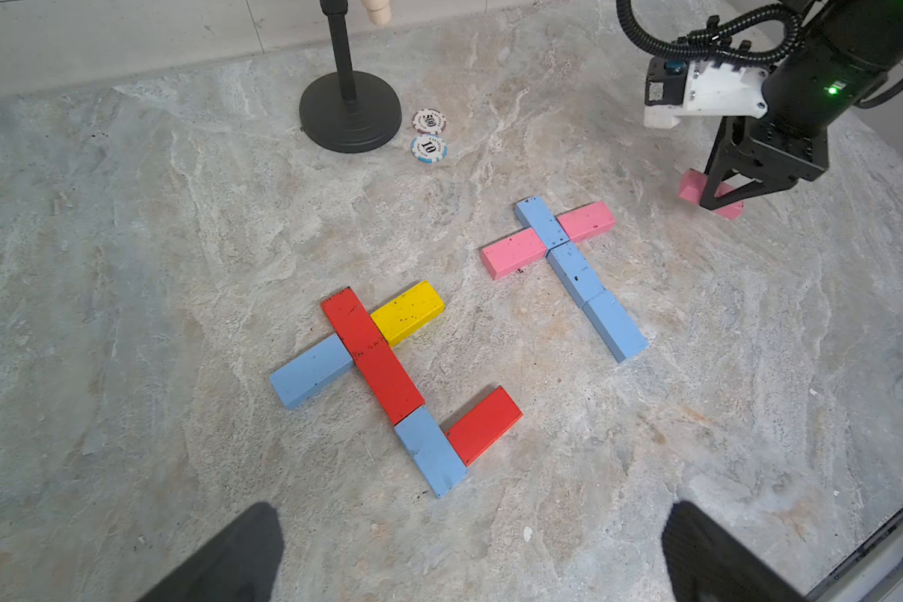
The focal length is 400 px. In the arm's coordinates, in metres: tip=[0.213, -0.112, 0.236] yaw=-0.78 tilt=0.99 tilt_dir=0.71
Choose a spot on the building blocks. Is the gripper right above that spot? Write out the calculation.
Building blocks: at (373, 358)
Spot straight below the gripper: (436, 525)
Offset right in the image ≈ -0.058 m
Offset up in the image ≈ 0.113 m
Image right, in the arm's axes = (cos(yaw), sin(yaw)) = (cos(-0.78), sin(-0.78)) = (0.711, -0.703)
Image up, in the arm's axes = (-sin(yaw), cos(yaw)) = (0.703, 0.711)
Move = offset right × image right + offset up × image up = -0.058 × (0.711, -0.703) + 0.113 × (0.703, 0.711) = (0.038, 0.121) m
Goal = tip + move = (0.213, -0.112) + (0.038, 0.121) = (0.251, 0.009) m
Length of the move = √(0.038² + 0.121²) = 0.127 m
Lined up (within 0.02 m)? 0.127 ≥ 0.02, so no
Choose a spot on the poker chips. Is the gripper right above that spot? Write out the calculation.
Poker chips: at (428, 149)
Spot straight below the gripper: (436, 525)
Offset right in the image ≈ -0.024 m
Offset up in the image ≈ 0.349 m
Image right, in the arm's axes = (cos(yaw), sin(yaw)) = (cos(-0.78), sin(-0.78)) = (0.711, -0.703)
Image up, in the arm's axes = (-sin(yaw), cos(yaw)) = (0.703, 0.711)
Move = offset right × image right + offset up × image up = -0.024 × (0.711, -0.703) + 0.349 × (0.703, 0.711) = (0.228, 0.265) m
Goal = tip + move = (0.213, -0.112) + (0.228, 0.265) = (0.441, 0.153) m
Length of the move = √(0.228² + 0.265²) = 0.350 m
Lined up (within 0.02 m)? 0.350 ≥ 0.02, so no
